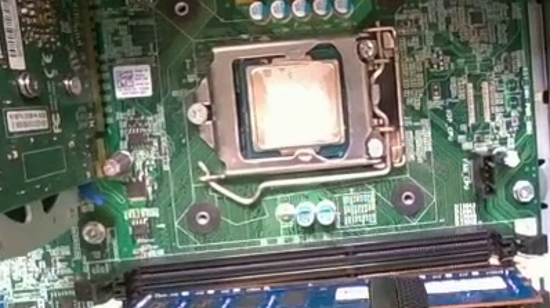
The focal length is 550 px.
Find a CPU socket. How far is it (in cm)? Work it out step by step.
Position in the image: (304, 104)
Edges: (201, 109), (400, 96)
Apparent size = √((400 − 201)² + (109 − 96)²) = 199 px
Real size ≈ 7.0 cm
Distance = focal length × real size ÷ apparent size = 550 × 7.0 ÷ 199 = 19.3 cm
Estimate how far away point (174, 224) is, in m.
0.197
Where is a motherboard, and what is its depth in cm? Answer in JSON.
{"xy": [234, 13], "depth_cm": 19.2}
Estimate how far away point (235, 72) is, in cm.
19.1
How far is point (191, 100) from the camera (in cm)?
19.4
